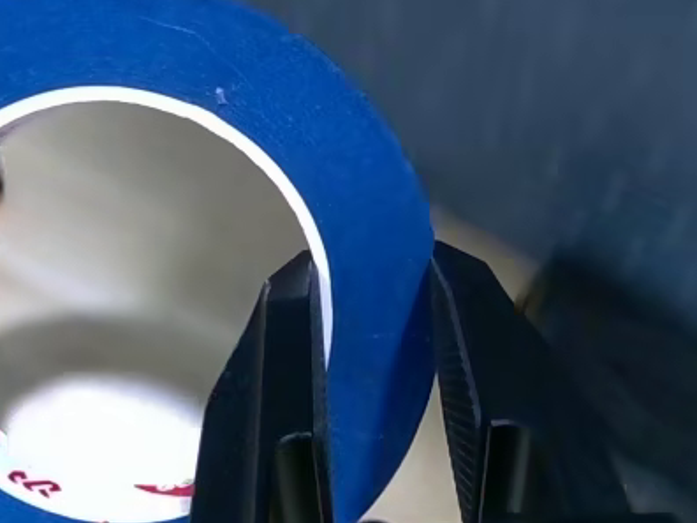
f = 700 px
Judging by depth only, is the point at (345,409) nearer to the viewer than the point at (16,217)? Answer yes or no. yes
How far from the camera would you say the point at (206,226) is? approximately 282 millimetres
I need to know: is the point at (356,145) over 200 millimetres from the camera? Answer yes or no. no
Report the depth value at the point at (141,342). approximately 256 millimetres
Depth to the point at (127,254), please. approximately 267 millimetres
Kindly provide the distance between the point at (127,254) and the point at (345,409). approximately 166 millimetres
